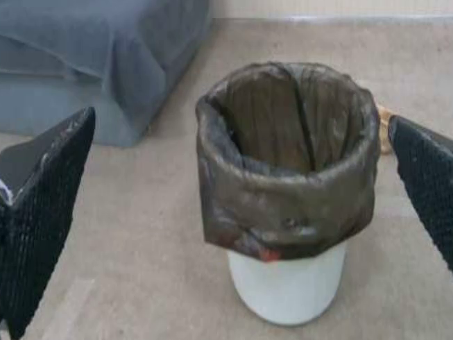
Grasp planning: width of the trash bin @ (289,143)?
Maybe 23.1 cm.
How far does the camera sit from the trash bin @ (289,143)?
Somewhere near 64.5 cm.
